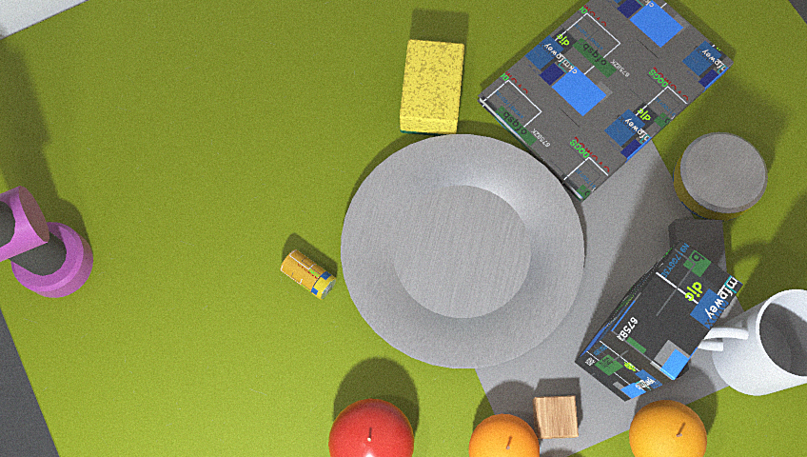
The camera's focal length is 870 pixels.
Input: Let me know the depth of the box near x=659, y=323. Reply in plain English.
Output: The camera sees the box near x=659, y=323 at a depth of 674 mm.
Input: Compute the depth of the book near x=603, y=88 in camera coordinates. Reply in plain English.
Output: Measured from the camera, the book near x=603, y=88 is 899 mm away.
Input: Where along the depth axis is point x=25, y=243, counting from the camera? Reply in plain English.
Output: The depth at point x=25, y=243 is 734 mm.
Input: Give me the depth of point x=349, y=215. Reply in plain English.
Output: Point x=349, y=215 has a depth from the camera of 859 mm.
